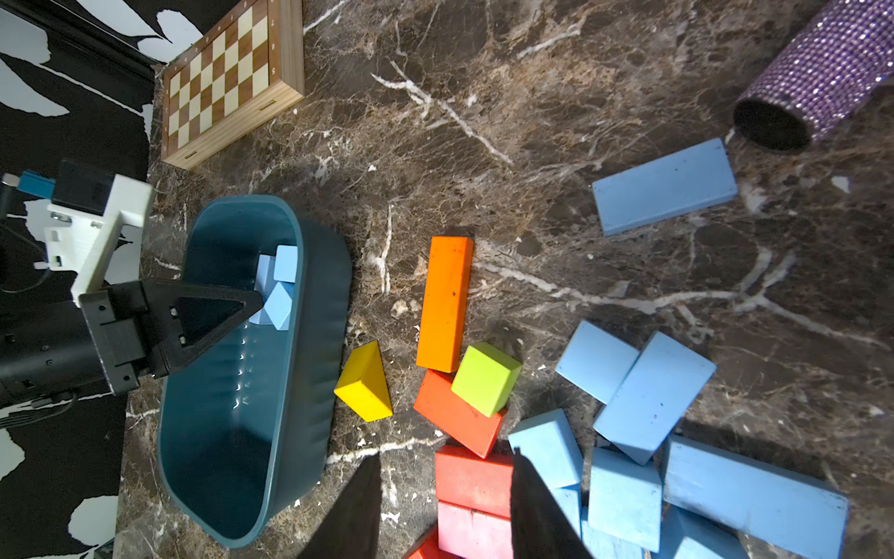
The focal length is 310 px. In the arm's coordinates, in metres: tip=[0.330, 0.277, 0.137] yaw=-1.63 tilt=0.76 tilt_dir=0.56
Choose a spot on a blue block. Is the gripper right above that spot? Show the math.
Blue block: pixel (687, 181)
Where the gripper would land: (536, 395)
Gap right in the image ≈ 0.085 m
Gap up in the image ≈ 0.111 m
Image right, in the arm's axes = (cos(yaw), sin(yaw)) = (cos(-1.63), sin(-1.63)) = (-0.059, -0.998)
Image up, in the arm's axes = (-sin(yaw), cos(yaw)) = (0.998, -0.059)
Move = gap right × image right + gap up × image up = 0.085 × (-0.059, -0.998) + 0.111 × (0.998, -0.059) = (0.106, -0.091) m
Target = tip + move = (0.330, 0.277) + (0.106, -0.091) = (0.436, 0.186) m
Distance to move = √(0.106² + (-0.091)²) = 0.140 m
Lined up (within 0.02 m)? 0.140 ≥ 0.02, so no
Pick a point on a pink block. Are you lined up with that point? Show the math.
Pink block: pixel (473, 534)
Where the gripper would land: (536, 395)
Gap right in the image ≈ -0.038 m
Gap up in the image ≈ -0.080 m
Image right, in the arm's axes = (cos(yaw), sin(yaw)) = (cos(-1.63), sin(-1.63)) = (-0.059, -0.998)
Image up, in the arm's axes = (-sin(yaw), cos(yaw)) = (0.998, -0.059)
Move = gap right × image right + gap up × image up = -0.038 × (-0.059, -0.998) + (-0.080) × (0.998, -0.059) = (-0.078, 0.043) m
Target = tip + move = (0.330, 0.277) + (-0.078, 0.043) = (0.252, 0.320) m
Distance to move = √((-0.078)² + 0.043²) = 0.089 m
Lined up (within 0.02 m)? 0.089 ≥ 0.02, so no
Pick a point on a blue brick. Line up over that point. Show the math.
Blue brick: pixel (768, 501)
Where the gripper would land: (536, 395)
Gap right in the image ≈ 0.103 m
Gap up in the image ≈ -0.032 m
Image right, in the arm's axes = (cos(yaw), sin(yaw)) = (cos(-1.63), sin(-1.63)) = (-0.059, -0.998)
Image up, in the arm's axes = (-sin(yaw), cos(yaw)) = (0.998, -0.059)
Move = gap right × image right + gap up × image up = 0.103 × (-0.059, -0.998) + (-0.032) × (0.998, -0.059) = (-0.038, -0.101) m
Target = tip + move = (0.330, 0.277) + (-0.038, -0.101) = (0.292, 0.176) m
Distance to move = √((-0.038)² + (-0.101)²) = 0.108 m
Lined up before the move (within 0.02 m)? 0.108 ≥ 0.02, so no
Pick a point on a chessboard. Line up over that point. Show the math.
Chessboard: pixel (234, 80)
Where the gripper would land: (536, 395)
Gap right in the image ≈ -0.305 m
Gap up in the image ≈ 0.291 m
Image right, in the arm's axes = (cos(yaw), sin(yaw)) = (cos(-1.63), sin(-1.63)) = (-0.059, -0.998)
Image up, in the arm's axes = (-sin(yaw), cos(yaw)) = (0.998, -0.059)
Move = gap right × image right + gap up × image up = -0.305 × (-0.059, -0.998) + 0.291 × (0.998, -0.059) = (0.308, 0.287) m
Target = tip + move = (0.330, 0.277) + (0.308, 0.287) = (0.638, 0.564) m
Distance to move = √(0.308² + 0.287²) = 0.421 m
Lined up before the move (within 0.02 m)? 0.421 ≥ 0.02, so no
